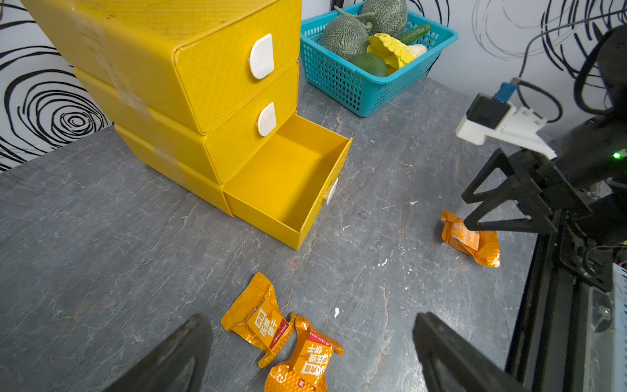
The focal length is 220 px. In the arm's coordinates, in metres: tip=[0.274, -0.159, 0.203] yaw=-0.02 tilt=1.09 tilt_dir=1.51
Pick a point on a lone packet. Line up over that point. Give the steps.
Lone packet: at (472, 242)
Spot straight below the gripper: (297, 348)
Offset right in the image ≈ 0.260 m
Offset up in the image ≈ 0.127 m
Image right, in the arm's axes = (cos(yaw), sin(yaw)) = (cos(-0.02), sin(-0.02)) = (1.000, -0.020)
Image up, in the arm's axes = (-sin(yaw), cos(yaw)) = (0.020, 1.000)
Move = offset right × image right + offset up × image up = 0.260 × (1.000, -0.020) + 0.127 × (0.020, 1.000) = (0.263, 0.122) m
Goal = tip + move = (0.274, -0.159) + (0.263, 0.122) = (0.537, -0.037) m
Length of the move = √(0.263² + 0.122²) = 0.290 m
Lined up already (within 0.02 m)? 0.290 ≥ 0.02, so no
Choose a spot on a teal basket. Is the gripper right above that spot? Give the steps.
Teal basket: at (356, 89)
Spot straight below the gripper: (297, 348)
Offset right in the image ≈ 0.104 m
Offset up in the image ≈ 0.416 m
Image right, in the arm's axes = (cos(yaw), sin(yaw)) = (cos(-0.02), sin(-0.02)) = (1.000, -0.020)
Image up, in the arm's axes = (-sin(yaw), cos(yaw)) = (0.020, 1.000)
Move = offset right × image right + offset up × image up = 0.104 × (1.000, -0.020) + 0.416 × (0.020, 1.000) = (0.112, 0.414) m
Goal = tip + move = (0.274, -0.159) + (0.112, 0.414) = (0.386, 0.255) m
Length of the move = √(0.112² + 0.414²) = 0.429 m
Lined up (within 0.02 m)? 0.429 ≥ 0.02, so no
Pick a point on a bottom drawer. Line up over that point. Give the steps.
Bottom drawer: at (288, 182)
Spot straight below the gripper: (297, 348)
Offset right in the image ≈ -0.024 m
Offset up in the image ≈ 0.225 m
Image right, in the arm's axes = (cos(yaw), sin(yaw)) = (cos(-0.02), sin(-0.02)) = (1.000, -0.020)
Image up, in the arm's axes = (-sin(yaw), cos(yaw)) = (0.020, 1.000)
Move = offset right × image right + offset up × image up = -0.024 × (1.000, -0.020) + 0.225 × (0.020, 1.000) = (-0.019, 0.225) m
Goal = tip + move = (0.274, -0.159) + (-0.019, 0.225) = (0.255, 0.066) m
Length of the move = √((-0.019)² + 0.225²) = 0.226 m
Lined up already (within 0.02 m)? 0.226 ≥ 0.02, so no
